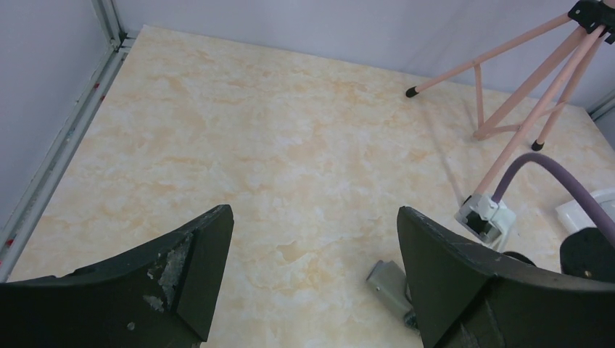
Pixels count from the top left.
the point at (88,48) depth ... 57 cm
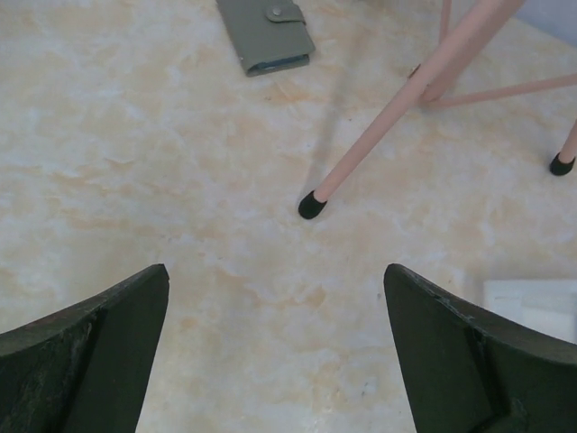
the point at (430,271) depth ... 37 cm
